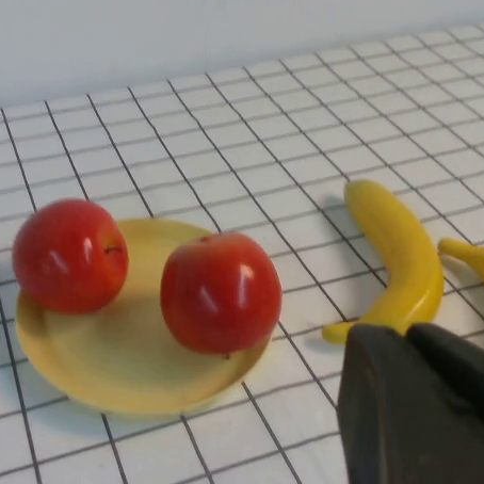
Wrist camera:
**Which object has less sideways clearance from the picture's right border, the apples or the banana?**
the banana

**If the banana were moved to the other side of the apples, which way would it travel in the picture, right or left?**
left

